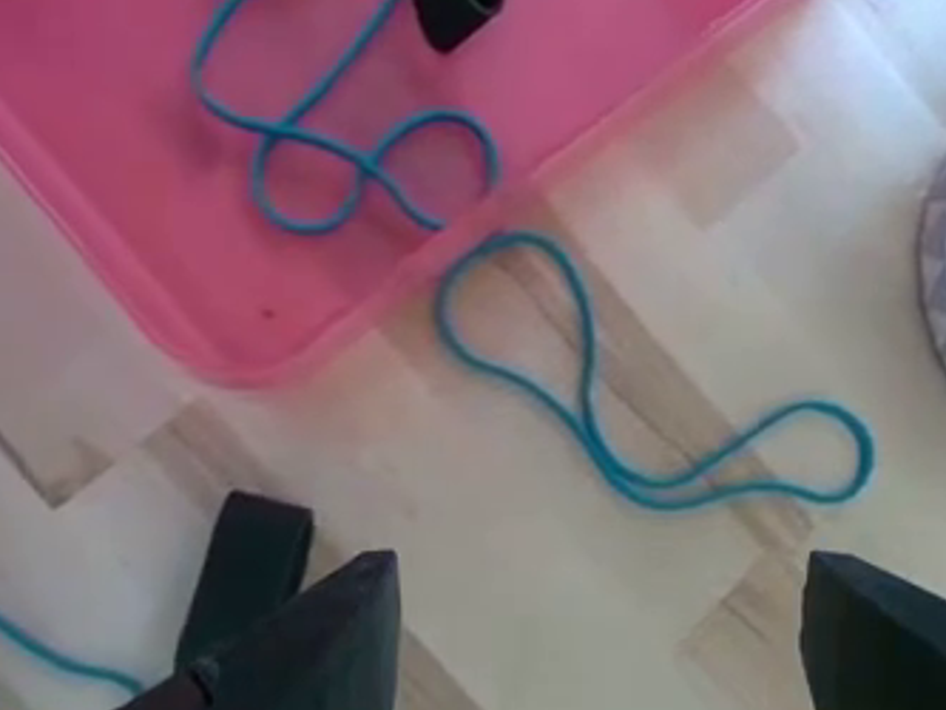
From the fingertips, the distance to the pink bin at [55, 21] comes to 22.3 cm.
